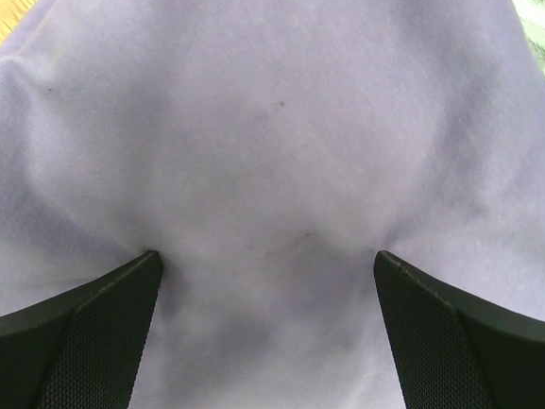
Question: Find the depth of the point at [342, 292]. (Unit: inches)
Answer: 6.0 inches

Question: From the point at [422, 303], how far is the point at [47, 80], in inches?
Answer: 5.1 inches

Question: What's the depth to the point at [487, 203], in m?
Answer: 0.148 metres

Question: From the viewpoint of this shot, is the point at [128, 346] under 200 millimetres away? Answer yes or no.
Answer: yes

